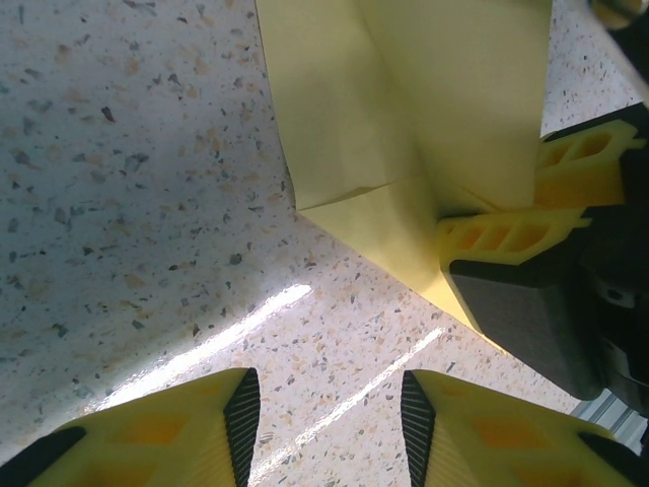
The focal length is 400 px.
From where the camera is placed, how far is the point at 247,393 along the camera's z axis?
8.4 centimetres

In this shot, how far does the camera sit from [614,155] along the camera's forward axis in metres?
0.10

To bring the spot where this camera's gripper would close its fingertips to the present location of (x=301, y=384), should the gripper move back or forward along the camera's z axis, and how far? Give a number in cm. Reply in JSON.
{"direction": "forward", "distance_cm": 4.1}

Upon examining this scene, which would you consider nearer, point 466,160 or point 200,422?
point 200,422

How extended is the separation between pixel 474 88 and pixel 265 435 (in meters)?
0.12

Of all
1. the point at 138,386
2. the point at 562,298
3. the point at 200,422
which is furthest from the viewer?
the point at 138,386

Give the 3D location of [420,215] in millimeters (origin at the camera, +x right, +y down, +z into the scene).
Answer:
(35, -10, 145)

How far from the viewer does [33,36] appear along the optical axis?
0.08 m

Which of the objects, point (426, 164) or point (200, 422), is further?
point (426, 164)

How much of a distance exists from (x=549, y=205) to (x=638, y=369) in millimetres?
52

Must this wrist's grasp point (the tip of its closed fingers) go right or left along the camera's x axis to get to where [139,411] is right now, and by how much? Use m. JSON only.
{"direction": "left", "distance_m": 0.034}

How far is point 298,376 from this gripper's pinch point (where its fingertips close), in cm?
4.2

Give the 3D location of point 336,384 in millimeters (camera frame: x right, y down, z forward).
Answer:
(4, 51, 141)

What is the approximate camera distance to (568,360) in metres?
0.10

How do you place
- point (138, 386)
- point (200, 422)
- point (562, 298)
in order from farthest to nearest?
point (138, 386) → point (562, 298) → point (200, 422)

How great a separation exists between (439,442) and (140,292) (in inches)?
3.14

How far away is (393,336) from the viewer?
151 mm

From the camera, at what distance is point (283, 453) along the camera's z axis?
13.5 cm

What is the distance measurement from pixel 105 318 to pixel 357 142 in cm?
8.8

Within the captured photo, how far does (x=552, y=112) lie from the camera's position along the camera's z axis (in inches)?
6.91

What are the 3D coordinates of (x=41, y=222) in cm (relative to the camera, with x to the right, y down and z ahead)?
(-6.5, -0.5, 8.9)

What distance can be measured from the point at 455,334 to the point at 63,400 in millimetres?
142

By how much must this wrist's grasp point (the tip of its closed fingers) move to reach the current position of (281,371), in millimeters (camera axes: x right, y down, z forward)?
(-15, 8, 36)

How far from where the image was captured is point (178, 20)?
0.10m

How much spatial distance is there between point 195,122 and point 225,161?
0.50 inches

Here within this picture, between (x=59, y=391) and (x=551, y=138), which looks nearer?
(x=59, y=391)

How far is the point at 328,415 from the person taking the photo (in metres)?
0.14
